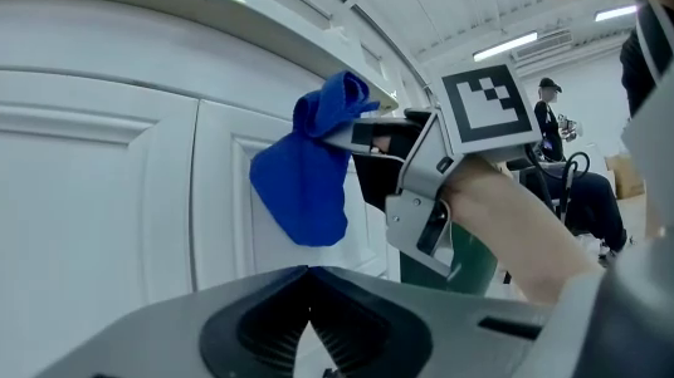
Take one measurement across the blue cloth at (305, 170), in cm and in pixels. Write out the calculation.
Real span ≈ 15.4 cm
Endpoints: (288, 235), (330, 78)
Apparent span = √((330 - 288)² + (235 - 78)²) = 163 px
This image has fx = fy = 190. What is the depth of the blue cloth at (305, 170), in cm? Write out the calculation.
Distance = focal length × real span / apparent span = 190 × 15.4 / 163 = 18.0 cm
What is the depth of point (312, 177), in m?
0.17
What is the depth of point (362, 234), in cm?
27.9
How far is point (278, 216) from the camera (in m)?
0.18
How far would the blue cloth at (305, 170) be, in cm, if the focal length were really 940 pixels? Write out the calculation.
Distance = focal length × real span / apparent span = 940 × 15.4 / 163 = 88.8 cm
